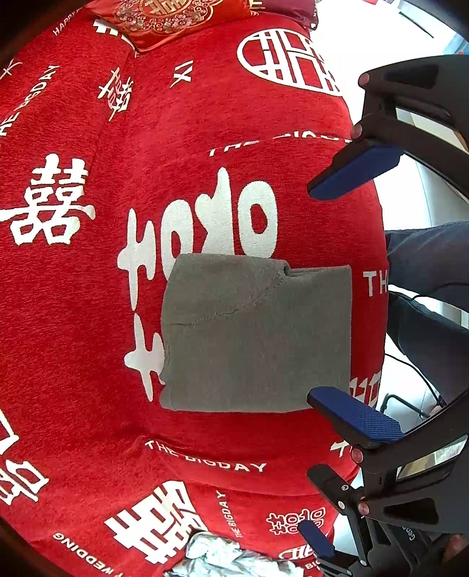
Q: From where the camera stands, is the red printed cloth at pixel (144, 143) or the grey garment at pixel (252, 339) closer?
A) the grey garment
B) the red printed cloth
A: A
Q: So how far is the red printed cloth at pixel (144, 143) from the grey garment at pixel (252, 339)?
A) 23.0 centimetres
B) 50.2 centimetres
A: B
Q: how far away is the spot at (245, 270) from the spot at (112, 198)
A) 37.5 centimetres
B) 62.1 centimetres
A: A
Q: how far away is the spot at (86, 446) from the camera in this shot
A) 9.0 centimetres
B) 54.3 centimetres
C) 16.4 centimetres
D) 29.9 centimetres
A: D
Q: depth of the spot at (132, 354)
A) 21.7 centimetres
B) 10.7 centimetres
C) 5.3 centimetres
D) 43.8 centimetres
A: D
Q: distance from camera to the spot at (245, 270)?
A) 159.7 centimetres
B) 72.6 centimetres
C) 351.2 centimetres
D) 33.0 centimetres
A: D
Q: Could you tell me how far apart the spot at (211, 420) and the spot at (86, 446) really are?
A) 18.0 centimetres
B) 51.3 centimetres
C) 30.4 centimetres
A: C
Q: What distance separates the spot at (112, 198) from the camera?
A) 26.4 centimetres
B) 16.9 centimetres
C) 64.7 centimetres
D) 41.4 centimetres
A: D
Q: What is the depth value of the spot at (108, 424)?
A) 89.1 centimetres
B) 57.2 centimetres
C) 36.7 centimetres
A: C
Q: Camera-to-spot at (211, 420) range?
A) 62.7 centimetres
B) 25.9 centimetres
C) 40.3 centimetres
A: C
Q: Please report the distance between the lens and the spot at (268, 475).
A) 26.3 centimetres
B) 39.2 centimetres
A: B
